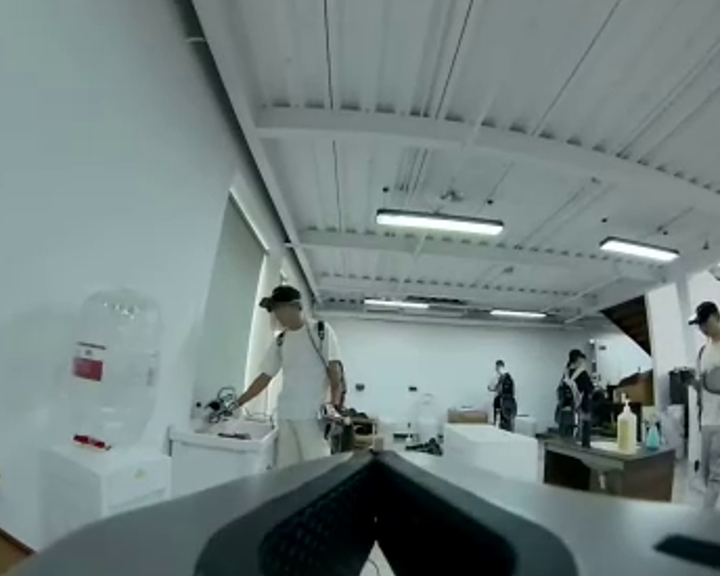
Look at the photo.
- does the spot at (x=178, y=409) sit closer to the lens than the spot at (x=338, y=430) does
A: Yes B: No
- A
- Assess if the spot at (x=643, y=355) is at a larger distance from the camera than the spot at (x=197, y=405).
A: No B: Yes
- B
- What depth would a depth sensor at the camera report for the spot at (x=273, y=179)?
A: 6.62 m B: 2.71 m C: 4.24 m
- B
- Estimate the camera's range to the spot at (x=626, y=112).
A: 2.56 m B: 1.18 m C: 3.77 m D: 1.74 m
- D
